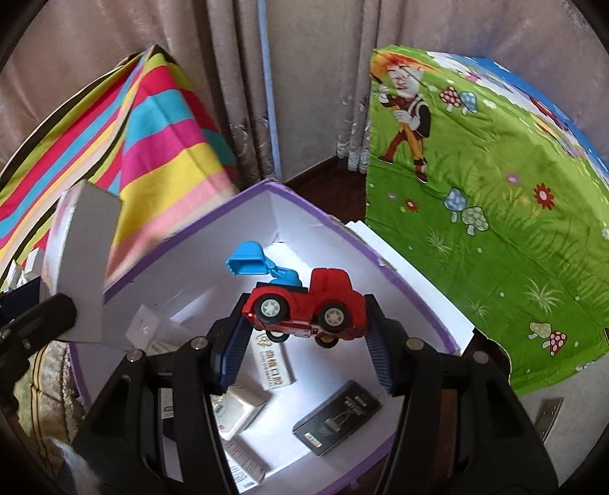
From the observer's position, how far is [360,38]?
0.553 meters

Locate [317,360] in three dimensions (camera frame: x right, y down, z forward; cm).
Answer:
(1.0, 14.0, 23.9)

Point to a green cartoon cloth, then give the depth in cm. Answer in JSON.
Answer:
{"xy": [476, 190], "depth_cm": 30.0}

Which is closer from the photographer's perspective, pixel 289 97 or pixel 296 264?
pixel 296 264

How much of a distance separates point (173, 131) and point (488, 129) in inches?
15.96

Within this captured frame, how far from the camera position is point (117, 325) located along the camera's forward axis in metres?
0.187

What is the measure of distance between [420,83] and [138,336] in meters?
0.490

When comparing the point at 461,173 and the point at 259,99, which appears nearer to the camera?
the point at 461,173

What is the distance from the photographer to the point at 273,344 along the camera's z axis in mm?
233

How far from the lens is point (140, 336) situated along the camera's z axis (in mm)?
168

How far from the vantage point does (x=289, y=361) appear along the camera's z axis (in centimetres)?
23.8

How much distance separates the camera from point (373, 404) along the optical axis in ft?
0.581

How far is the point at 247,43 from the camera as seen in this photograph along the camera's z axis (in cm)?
41.1

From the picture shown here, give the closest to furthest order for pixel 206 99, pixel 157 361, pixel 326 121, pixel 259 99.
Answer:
pixel 157 361 < pixel 206 99 < pixel 259 99 < pixel 326 121

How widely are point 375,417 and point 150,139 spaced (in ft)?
1.224

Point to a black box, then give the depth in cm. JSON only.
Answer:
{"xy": [337, 419], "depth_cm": 17.1}

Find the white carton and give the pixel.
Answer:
(84,259)

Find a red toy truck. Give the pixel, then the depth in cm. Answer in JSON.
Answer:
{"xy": [316, 301], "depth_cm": 9.8}

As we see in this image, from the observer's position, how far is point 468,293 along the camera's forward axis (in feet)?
1.370

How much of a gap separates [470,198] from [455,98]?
163mm

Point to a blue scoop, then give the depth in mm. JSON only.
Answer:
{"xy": [247, 261], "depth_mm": 121}

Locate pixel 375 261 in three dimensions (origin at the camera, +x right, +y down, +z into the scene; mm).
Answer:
(55, 20, 186)
